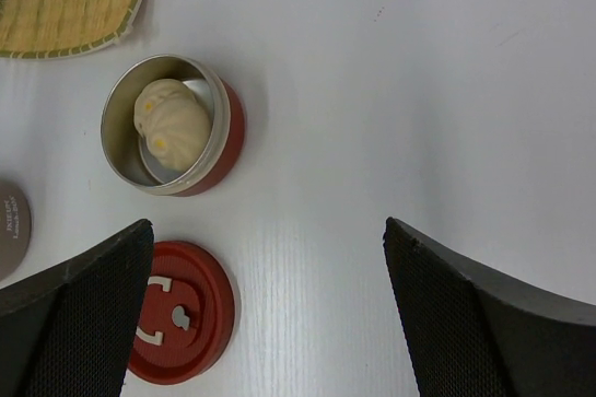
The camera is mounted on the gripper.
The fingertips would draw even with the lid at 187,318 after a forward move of 49 millimetres.
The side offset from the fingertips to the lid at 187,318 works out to 64 millimetres left.
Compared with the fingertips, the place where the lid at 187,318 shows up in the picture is lower.
